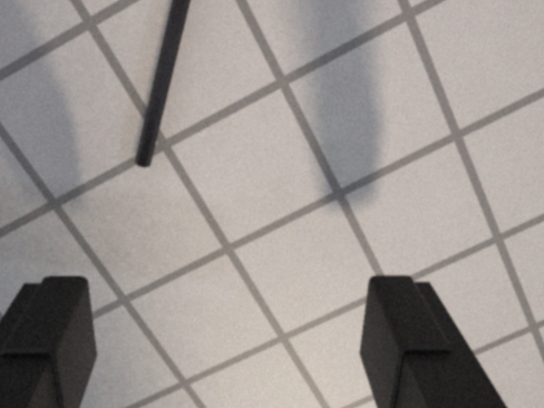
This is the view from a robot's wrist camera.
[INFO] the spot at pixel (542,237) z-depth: 13.0 cm
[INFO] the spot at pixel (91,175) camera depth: 11.5 cm
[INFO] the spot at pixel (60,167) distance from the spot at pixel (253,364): 7.0 cm
